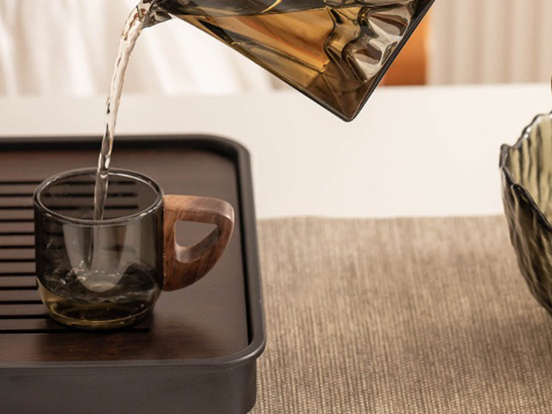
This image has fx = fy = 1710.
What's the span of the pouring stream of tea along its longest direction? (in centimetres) 9.4
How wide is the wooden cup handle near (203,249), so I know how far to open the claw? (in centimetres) 2.7
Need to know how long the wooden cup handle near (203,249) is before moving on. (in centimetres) 4.1
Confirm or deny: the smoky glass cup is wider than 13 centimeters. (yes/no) no
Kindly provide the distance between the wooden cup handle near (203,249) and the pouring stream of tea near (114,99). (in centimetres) 7.4
